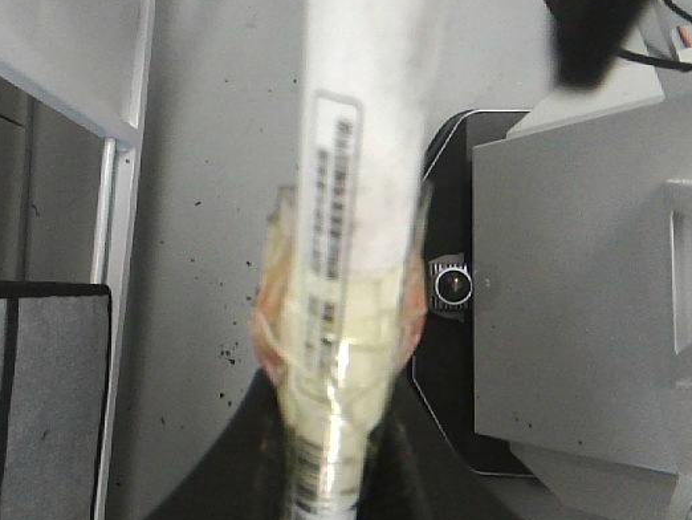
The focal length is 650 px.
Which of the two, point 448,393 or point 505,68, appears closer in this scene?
point 448,393

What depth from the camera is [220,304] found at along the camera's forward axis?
41.21 inches

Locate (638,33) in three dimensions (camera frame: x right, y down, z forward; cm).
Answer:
(22.1, -17.2, 49.9)

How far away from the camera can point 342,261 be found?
0.077m

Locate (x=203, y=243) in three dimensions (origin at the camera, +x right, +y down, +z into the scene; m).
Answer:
(-0.231, -0.027, 1.052)

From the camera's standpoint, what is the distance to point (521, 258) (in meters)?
0.739

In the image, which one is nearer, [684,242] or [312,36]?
[312,36]

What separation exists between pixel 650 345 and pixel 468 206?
410 mm

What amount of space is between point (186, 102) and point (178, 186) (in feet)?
0.459

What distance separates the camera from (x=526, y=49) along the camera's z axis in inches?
42.03

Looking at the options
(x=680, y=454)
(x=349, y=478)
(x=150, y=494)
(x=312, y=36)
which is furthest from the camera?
(x=150, y=494)

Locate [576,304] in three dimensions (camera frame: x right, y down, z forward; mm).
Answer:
(218, 42, 630)

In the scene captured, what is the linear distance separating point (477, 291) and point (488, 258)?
0.053m

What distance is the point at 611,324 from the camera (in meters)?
0.574

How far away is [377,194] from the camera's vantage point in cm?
7.2

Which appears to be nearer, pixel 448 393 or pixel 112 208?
pixel 112 208

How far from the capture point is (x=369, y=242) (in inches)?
2.98

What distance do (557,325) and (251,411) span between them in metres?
0.608

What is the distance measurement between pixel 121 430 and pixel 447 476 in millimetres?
1052

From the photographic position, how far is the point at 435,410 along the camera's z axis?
941 mm

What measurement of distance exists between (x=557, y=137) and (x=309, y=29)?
653 millimetres

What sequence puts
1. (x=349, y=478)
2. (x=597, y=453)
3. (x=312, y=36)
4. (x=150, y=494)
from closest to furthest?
(x=312, y=36), (x=349, y=478), (x=597, y=453), (x=150, y=494)

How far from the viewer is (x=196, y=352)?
3.423ft
